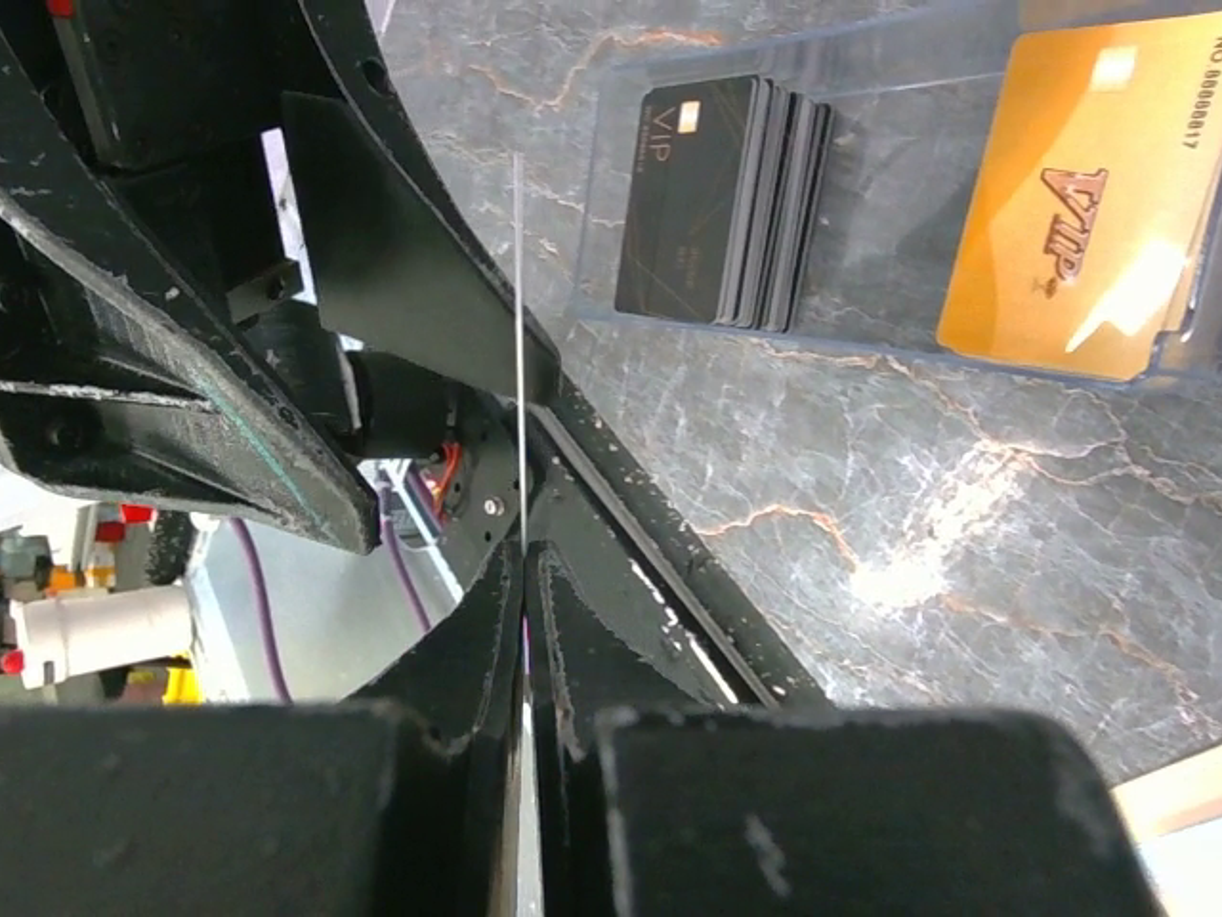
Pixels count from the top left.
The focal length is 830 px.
Lengthwise, the black VIP credit card at x=697, y=138 comes in at around 8.7 centimeters.
The distance between the lens and the black VIP credit card at x=697, y=138 is 30.2 centimeters.
